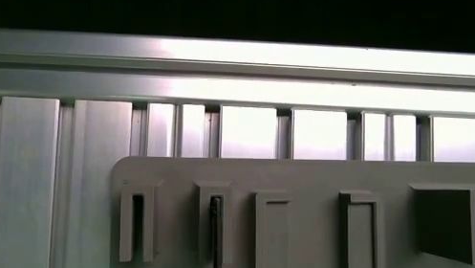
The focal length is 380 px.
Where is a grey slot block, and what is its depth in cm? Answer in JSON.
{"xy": [362, 233], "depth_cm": 18.9}
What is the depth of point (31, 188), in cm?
19.9
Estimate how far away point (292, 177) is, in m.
0.20
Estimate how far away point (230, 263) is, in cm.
19.4
